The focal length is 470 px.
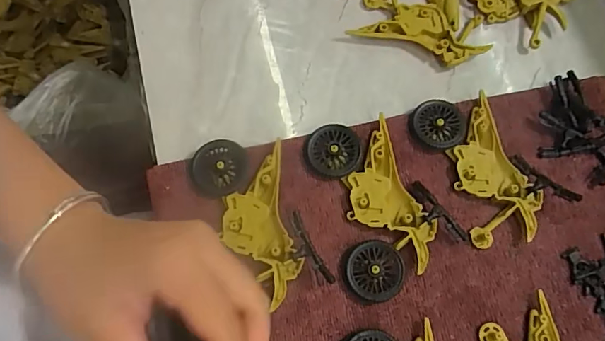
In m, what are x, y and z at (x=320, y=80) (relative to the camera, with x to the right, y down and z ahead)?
(0.013, -0.067, 0.352)

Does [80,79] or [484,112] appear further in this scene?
[80,79]

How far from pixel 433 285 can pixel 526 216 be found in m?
0.077

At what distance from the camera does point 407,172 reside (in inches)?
12.77

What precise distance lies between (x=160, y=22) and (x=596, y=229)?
343mm

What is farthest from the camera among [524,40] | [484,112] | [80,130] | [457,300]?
[80,130]

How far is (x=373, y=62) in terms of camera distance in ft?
1.174

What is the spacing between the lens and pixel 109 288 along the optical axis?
20.6 cm

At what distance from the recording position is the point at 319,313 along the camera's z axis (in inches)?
11.54

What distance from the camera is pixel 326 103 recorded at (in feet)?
1.135

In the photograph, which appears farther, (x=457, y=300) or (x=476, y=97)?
(x=476, y=97)

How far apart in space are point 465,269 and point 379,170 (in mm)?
84

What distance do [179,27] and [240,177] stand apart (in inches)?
5.24

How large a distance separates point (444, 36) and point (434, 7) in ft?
0.083

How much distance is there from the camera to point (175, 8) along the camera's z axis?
36.2 cm

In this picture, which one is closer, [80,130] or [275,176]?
[275,176]

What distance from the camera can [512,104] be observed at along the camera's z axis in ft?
1.137

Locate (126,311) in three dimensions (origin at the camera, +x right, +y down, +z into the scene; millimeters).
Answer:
(-77, 62, 207)

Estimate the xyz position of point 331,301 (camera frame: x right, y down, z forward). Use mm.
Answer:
(18, 82, 295)

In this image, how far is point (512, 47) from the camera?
1.218 ft

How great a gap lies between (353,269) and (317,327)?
0.041 metres

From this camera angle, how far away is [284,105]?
13.45 inches

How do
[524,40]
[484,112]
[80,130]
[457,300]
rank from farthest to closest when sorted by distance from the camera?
[80,130] → [524,40] → [484,112] → [457,300]
